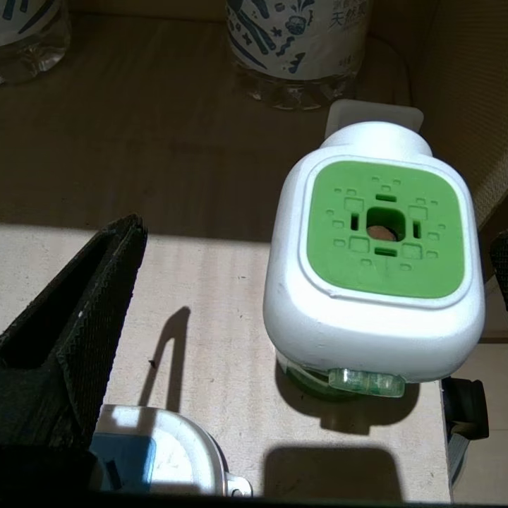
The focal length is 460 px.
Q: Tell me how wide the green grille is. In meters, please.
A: 0.036 m
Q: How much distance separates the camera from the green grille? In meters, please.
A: 0.114 m
